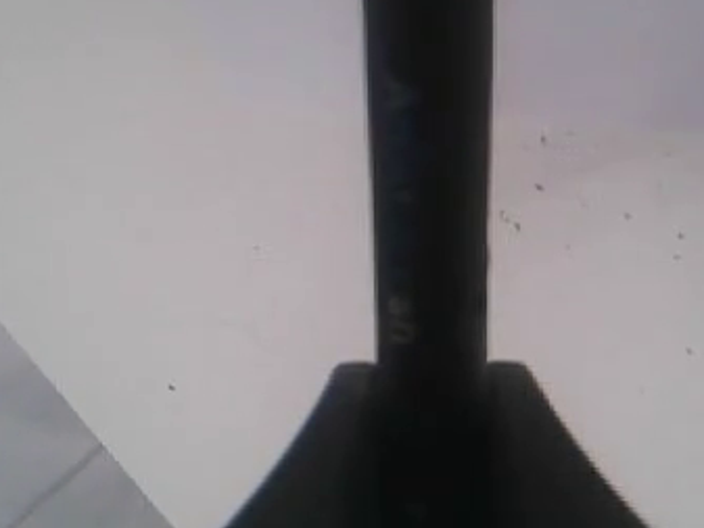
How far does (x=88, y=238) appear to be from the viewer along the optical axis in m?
0.264

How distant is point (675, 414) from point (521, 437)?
8.2 centimetres

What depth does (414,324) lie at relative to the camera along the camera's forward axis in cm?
9.5

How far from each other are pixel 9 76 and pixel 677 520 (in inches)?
6.78

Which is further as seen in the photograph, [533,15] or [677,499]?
[677,499]

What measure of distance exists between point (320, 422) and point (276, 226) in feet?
0.360

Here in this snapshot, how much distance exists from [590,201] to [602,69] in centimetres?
2.3

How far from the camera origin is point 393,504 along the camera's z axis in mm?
103

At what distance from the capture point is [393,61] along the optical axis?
0.085m

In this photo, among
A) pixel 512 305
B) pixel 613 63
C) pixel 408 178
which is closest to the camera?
pixel 408 178

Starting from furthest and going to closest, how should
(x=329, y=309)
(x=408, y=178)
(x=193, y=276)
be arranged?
(x=193, y=276), (x=329, y=309), (x=408, y=178)

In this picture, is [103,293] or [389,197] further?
[103,293]

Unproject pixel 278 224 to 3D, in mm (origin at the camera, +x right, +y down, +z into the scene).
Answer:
(-15, -8, 209)

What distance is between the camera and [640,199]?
0.149 metres

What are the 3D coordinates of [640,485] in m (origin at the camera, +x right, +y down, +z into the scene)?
(0.052, 0.040, 0.187)

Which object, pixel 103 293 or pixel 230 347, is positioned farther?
pixel 103 293

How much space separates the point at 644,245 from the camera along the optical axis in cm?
15.3

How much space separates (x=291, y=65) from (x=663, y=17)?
7.1 centimetres

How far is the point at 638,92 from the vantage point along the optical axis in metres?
0.138

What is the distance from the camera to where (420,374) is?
97 millimetres

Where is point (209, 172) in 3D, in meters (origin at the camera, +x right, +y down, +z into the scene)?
(-0.029, -0.019, 0.213)

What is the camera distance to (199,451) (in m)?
0.299
